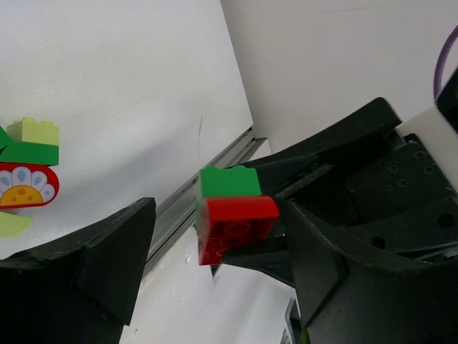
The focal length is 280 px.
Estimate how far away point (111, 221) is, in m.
0.108
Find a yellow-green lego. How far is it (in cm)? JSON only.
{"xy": [26, 130], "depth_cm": 24.6}
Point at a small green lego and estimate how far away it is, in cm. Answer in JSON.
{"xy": [19, 152], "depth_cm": 24.0}
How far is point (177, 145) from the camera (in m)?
0.467
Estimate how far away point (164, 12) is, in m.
0.461
